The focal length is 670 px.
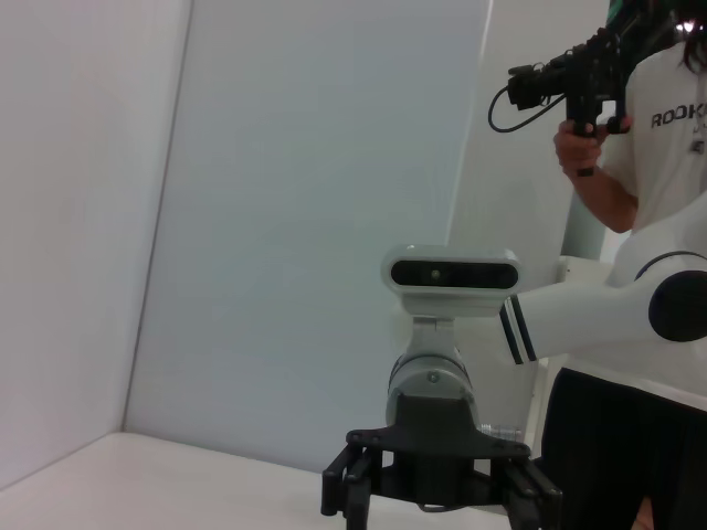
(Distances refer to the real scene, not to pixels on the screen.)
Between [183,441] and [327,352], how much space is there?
23.3 centimetres

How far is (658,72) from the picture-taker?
3.540 ft

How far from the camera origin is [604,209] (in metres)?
1.135

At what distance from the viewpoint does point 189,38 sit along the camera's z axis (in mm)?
889

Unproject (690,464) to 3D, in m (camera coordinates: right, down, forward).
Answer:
(0.456, 0.261, 0.900)

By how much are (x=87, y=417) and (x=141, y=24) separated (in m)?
0.478

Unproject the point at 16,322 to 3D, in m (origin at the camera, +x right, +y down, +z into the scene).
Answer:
(-0.319, 0.053, 0.656)

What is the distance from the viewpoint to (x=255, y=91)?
2.900ft

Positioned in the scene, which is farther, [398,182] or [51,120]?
[398,182]

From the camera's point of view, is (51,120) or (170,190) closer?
(51,120)

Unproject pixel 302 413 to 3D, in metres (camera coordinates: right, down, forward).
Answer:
(-0.059, 0.194, 0.895)

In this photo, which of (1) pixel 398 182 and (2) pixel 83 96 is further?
(1) pixel 398 182

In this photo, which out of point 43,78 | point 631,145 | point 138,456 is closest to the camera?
point 43,78

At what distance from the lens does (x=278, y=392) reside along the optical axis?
896mm

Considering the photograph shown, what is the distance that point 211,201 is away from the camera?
0.894 meters

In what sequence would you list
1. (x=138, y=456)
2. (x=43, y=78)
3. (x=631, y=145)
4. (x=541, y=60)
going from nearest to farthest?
1. (x=43, y=78)
2. (x=138, y=456)
3. (x=631, y=145)
4. (x=541, y=60)

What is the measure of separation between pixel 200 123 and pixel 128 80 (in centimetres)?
12.8

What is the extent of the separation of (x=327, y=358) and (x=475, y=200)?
1022 mm

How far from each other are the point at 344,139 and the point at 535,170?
1032 millimetres

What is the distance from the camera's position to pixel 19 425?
27.38 inches

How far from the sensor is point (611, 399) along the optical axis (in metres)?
1.014

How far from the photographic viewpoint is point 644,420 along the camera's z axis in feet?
3.215

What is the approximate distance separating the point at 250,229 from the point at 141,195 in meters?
0.142
